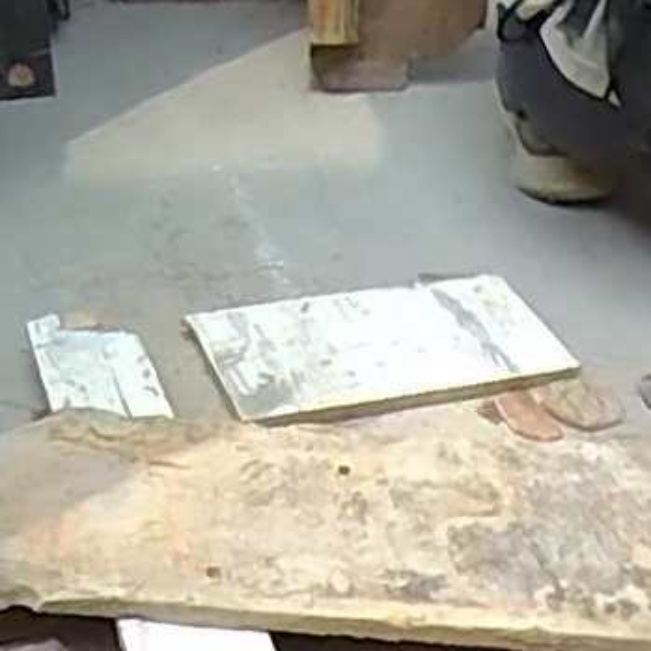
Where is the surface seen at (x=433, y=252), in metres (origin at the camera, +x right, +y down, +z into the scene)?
(0.098, -0.066, 1.080)

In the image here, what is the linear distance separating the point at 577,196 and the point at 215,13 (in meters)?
0.73

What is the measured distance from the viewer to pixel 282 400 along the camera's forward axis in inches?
33.98

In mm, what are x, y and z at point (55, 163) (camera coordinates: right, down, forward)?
(-274, -164, 1203)

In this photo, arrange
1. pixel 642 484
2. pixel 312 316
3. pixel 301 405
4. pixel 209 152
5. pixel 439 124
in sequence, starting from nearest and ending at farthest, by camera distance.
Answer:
1. pixel 642 484
2. pixel 301 405
3. pixel 312 316
4. pixel 209 152
5. pixel 439 124

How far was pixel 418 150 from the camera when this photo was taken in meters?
1.28

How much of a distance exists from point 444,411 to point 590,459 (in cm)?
15.6

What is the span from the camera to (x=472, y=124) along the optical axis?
132.0cm

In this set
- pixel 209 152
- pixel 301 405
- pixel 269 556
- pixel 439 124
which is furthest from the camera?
pixel 439 124

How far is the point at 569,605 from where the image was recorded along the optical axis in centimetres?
63.8

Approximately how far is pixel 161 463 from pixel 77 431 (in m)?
0.07

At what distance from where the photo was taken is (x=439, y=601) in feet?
2.10

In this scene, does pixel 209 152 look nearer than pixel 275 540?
No

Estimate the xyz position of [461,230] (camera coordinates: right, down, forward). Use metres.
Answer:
(0.129, -0.090, 1.123)

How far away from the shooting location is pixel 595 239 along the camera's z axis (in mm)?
1126

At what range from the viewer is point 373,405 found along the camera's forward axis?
87.0 centimetres

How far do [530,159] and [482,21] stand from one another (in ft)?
0.91

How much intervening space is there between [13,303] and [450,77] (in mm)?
635

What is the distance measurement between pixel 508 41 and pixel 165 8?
2.514 ft

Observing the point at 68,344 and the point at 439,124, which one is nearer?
the point at 68,344

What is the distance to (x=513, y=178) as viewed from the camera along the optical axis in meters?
1.20

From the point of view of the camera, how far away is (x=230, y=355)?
90.8 cm

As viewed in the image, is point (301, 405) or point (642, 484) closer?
point (642, 484)
